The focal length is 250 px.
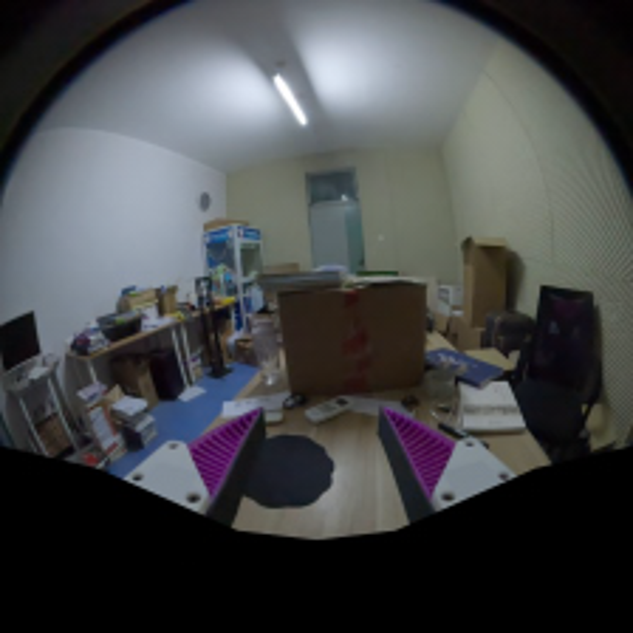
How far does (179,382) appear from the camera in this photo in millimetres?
2126

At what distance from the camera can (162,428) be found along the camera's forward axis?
1523 mm

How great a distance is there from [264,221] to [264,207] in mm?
263

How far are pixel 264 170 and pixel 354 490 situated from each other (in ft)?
15.38

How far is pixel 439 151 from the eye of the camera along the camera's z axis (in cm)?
316.2

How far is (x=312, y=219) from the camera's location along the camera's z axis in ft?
12.74

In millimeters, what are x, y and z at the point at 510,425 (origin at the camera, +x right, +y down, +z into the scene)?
(451, 255, 392)

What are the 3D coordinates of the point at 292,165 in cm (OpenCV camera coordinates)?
(-42.8, -264.7, 374.7)

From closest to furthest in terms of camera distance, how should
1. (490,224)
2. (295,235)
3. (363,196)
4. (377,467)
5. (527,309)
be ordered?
(377,467) → (527,309) → (490,224) → (363,196) → (295,235)

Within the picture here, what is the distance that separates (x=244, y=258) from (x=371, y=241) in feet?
6.66

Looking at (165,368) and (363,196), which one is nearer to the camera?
(165,368)

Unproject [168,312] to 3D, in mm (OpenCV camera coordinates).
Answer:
(-1591, -42, 2304)

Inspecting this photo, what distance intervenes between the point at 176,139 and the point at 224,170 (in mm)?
1650

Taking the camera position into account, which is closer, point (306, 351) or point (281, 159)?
point (306, 351)

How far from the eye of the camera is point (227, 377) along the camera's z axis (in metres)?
2.49

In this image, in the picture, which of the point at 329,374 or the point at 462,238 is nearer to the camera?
the point at 329,374

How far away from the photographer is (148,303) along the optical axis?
6.772ft

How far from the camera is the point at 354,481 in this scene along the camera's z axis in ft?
1.24

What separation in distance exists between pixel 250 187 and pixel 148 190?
2148mm

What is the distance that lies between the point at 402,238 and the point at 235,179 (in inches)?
126.50

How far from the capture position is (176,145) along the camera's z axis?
2.35 m

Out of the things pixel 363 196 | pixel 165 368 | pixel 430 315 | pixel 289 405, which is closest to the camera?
pixel 289 405

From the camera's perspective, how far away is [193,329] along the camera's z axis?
2864mm
